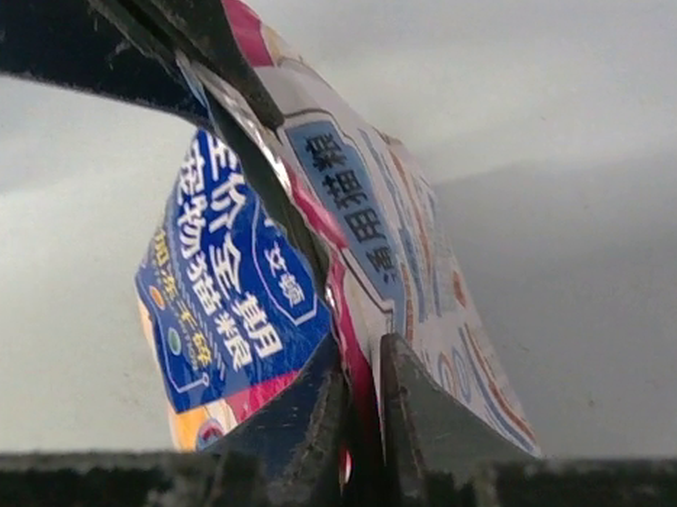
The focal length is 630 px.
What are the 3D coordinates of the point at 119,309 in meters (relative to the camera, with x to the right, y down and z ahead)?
(-0.145, 0.037, 0.420)

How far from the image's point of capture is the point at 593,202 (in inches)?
18.10

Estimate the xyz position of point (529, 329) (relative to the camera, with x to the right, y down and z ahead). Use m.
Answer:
(0.135, 0.054, 0.432)

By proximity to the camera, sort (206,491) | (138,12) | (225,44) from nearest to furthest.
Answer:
(206,491) < (138,12) < (225,44)

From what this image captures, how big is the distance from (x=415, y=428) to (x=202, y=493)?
0.054 m

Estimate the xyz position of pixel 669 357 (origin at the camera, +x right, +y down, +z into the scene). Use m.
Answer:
(0.237, 0.074, 0.432)

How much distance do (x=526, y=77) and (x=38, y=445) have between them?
17.02 inches

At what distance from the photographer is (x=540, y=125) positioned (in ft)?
1.553

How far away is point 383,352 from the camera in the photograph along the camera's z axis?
0.129 meters

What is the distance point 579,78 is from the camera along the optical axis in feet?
1.594

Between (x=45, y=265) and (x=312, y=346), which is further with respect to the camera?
(x=45, y=265)

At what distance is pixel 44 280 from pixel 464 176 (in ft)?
0.986

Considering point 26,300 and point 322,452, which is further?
point 26,300

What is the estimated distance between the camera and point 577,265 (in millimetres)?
446

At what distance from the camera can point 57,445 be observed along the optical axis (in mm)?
396

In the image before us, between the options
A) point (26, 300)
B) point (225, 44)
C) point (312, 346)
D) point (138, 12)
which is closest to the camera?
point (138, 12)

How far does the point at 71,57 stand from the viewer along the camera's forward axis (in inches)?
3.96

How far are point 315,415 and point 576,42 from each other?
48.5cm

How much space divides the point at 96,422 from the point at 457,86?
0.349 meters

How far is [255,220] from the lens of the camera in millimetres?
182

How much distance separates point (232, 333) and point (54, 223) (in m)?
0.282

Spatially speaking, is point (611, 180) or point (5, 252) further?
point (611, 180)

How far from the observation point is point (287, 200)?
14.5 cm
